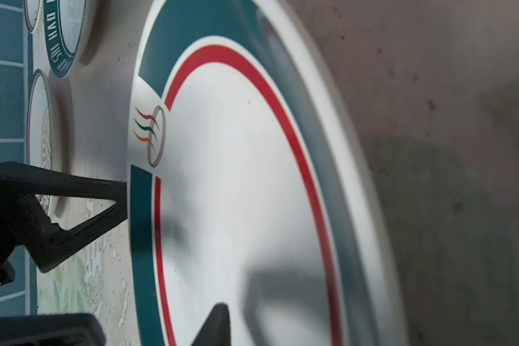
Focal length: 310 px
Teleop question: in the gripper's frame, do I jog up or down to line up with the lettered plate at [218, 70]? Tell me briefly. The gripper should go up.
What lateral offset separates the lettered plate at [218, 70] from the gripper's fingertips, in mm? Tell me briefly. Should be 19 millimeters left.
